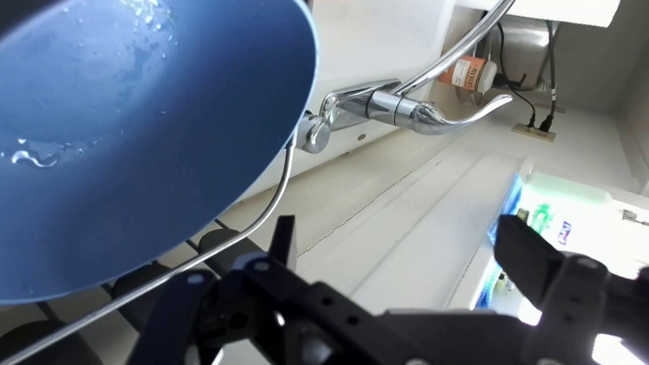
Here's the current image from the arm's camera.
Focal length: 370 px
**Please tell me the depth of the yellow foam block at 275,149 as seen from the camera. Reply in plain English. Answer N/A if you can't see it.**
N/A

